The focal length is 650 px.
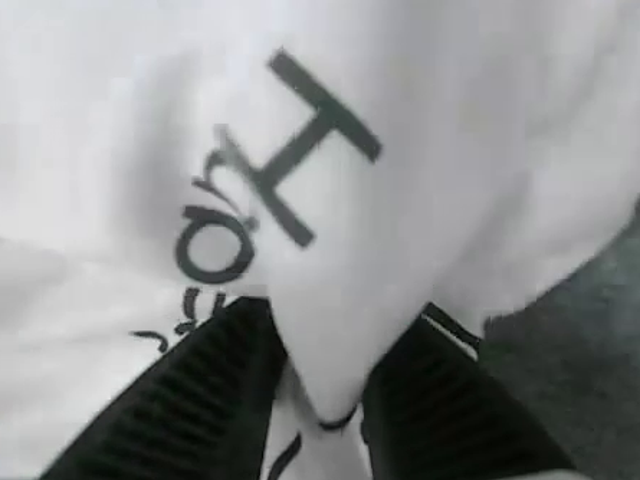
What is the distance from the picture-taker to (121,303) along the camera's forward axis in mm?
171

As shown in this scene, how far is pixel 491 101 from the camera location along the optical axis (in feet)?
0.45

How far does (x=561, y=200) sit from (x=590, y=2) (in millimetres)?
43

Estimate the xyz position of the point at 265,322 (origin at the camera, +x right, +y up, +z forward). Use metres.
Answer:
(-0.011, -0.017, 0.133)

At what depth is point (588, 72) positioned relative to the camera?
0.458 feet

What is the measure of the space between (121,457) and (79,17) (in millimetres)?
99

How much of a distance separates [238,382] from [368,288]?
33 millimetres

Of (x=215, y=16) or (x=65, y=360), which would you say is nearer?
(x=215, y=16)

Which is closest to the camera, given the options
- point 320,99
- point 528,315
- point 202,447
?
point 202,447

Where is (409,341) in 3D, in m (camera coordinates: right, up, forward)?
(0.017, -0.020, 0.127)

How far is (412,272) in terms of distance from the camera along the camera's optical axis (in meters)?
0.14

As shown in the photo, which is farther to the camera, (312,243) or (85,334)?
(85,334)

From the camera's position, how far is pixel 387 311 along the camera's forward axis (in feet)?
0.44

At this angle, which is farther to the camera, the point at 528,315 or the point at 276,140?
the point at 528,315

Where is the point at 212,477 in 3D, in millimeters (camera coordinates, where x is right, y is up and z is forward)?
(-16, -35, 99)

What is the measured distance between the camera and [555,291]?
165 millimetres

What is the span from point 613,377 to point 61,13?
0.17m

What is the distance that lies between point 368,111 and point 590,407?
4.30 inches

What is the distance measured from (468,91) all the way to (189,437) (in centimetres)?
8.6

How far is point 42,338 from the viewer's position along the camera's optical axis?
181mm

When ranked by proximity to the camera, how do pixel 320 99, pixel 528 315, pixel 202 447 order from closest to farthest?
1. pixel 202 447
2. pixel 320 99
3. pixel 528 315

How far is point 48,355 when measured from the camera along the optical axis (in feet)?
0.60

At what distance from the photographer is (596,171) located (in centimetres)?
14.6
